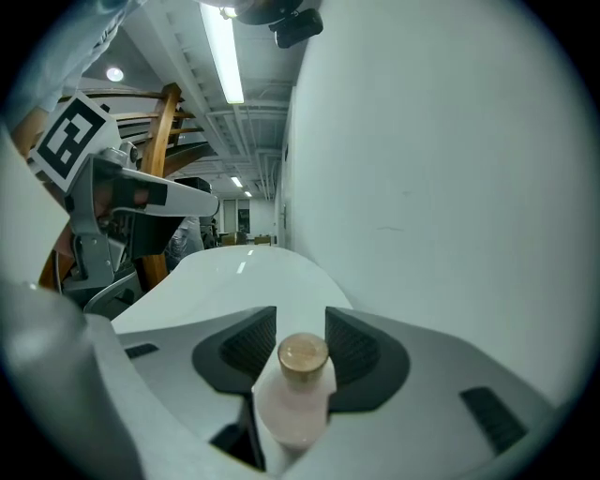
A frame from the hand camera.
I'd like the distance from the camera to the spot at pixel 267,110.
103.8 centimetres.
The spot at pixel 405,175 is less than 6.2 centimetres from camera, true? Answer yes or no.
No.
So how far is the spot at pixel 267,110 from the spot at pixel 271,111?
The distance is about 3.6 centimetres.
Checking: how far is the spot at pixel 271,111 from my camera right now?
Looks like 105.2 centimetres.
